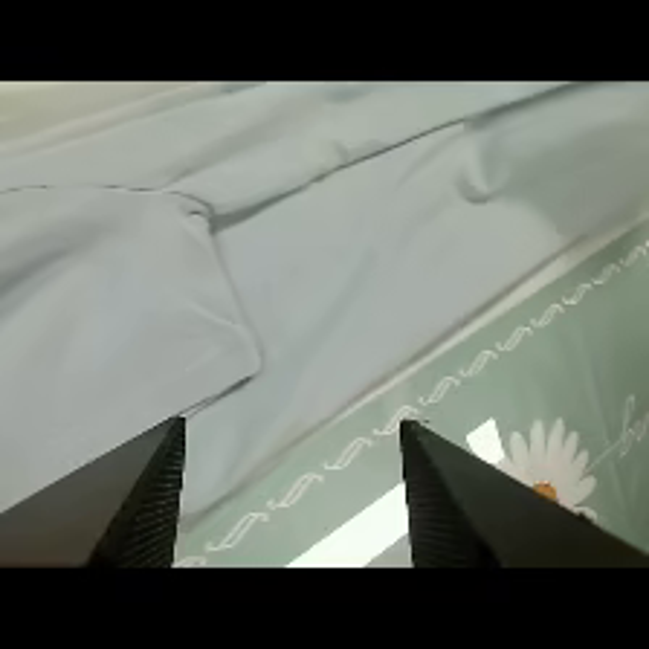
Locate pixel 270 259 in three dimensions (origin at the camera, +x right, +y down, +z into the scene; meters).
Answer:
(-0.015, -0.036, 0.325)

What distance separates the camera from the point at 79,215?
10.78 inches

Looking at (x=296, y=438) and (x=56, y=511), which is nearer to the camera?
(x=56, y=511)

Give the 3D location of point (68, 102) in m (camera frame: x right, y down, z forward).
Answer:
(-0.092, -0.091, 0.272)

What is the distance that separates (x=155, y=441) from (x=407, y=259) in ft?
0.934

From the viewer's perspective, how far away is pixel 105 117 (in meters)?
0.279

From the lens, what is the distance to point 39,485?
0.269 m

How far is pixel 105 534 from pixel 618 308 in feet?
1.586

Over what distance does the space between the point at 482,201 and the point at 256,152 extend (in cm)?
15.7

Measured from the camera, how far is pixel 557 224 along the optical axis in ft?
1.480

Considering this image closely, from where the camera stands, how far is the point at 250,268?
1.048ft

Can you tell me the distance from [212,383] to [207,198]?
0.082m

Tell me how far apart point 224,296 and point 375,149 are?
0.116m

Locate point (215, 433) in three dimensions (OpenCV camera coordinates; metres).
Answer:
(-0.039, 0.044, 0.312)

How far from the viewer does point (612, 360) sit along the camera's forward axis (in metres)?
0.490

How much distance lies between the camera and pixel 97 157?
277 mm

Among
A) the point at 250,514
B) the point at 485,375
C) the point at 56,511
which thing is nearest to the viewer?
the point at 56,511

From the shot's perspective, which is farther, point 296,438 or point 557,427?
point 557,427

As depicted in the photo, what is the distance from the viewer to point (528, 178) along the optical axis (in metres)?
0.433

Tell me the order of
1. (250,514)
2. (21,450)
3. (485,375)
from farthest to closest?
(485,375) → (250,514) → (21,450)

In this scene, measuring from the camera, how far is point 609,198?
1.585ft

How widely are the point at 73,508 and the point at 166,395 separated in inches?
8.50

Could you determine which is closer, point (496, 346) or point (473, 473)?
point (473, 473)
